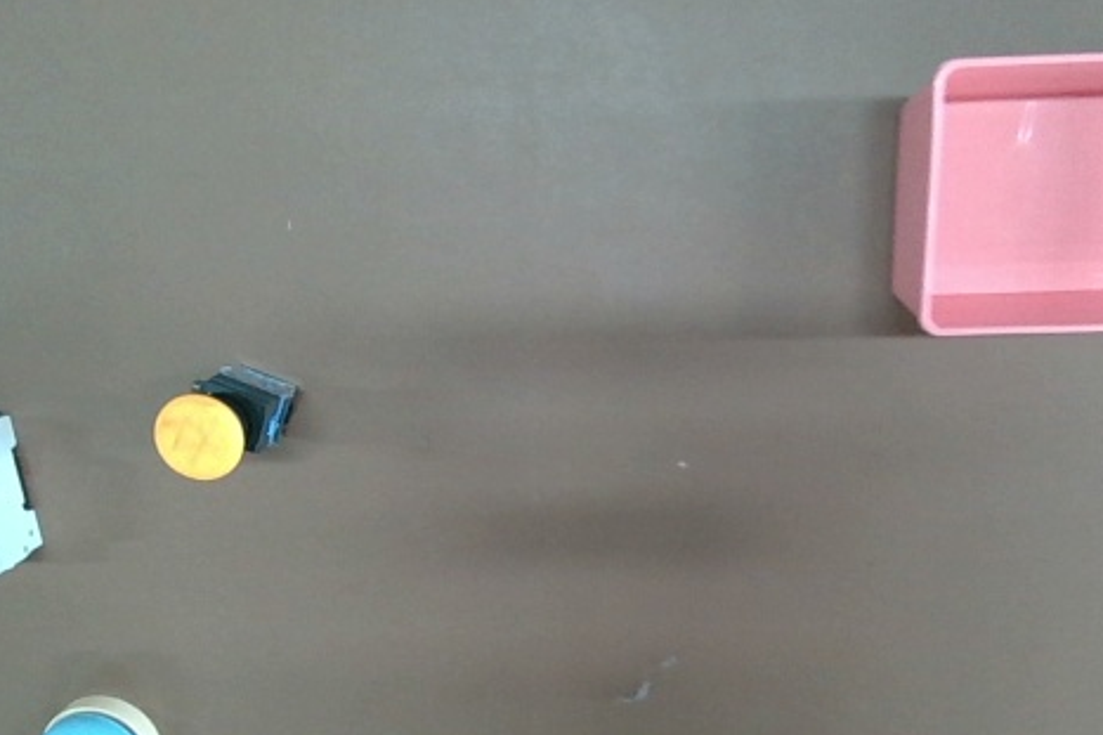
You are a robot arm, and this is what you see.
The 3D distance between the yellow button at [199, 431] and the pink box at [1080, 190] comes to 42.4 cm.
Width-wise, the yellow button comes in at 4.0 cm.
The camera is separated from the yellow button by 39.9 cm.
